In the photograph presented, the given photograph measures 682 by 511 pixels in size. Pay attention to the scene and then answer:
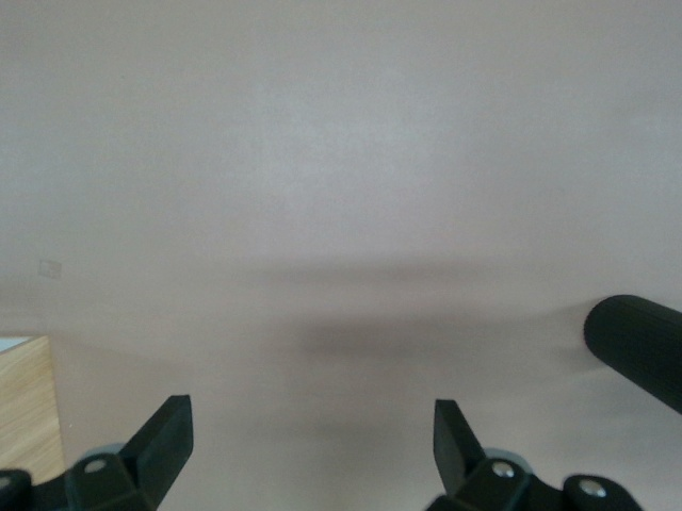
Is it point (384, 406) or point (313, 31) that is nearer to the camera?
point (313, 31)

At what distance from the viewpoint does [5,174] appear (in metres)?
0.51

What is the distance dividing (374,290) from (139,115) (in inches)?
14.20

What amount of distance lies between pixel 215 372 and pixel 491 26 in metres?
0.55

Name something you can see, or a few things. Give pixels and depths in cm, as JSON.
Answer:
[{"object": "black padded cylinder", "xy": [639, 345], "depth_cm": 42.9}]

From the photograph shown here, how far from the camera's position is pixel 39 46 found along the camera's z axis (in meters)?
0.49

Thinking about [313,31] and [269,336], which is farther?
[269,336]

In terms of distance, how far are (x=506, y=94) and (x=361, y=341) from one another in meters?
0.35

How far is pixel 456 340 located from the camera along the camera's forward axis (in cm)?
53.3

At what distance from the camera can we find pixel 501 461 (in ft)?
0.36

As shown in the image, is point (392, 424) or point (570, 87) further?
point (392, 424)

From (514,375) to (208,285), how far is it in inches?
16.32

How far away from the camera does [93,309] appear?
1.756 ft

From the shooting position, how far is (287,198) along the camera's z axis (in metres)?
0.51

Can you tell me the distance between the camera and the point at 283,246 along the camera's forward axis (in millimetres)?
519

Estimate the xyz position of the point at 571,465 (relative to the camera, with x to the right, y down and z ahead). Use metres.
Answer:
(0.310, 0.285, 0.556)

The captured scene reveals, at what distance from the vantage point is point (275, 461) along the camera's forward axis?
56.2cm

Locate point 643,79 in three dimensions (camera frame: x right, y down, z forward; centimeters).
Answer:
(35.4, -21.0, 48.2)
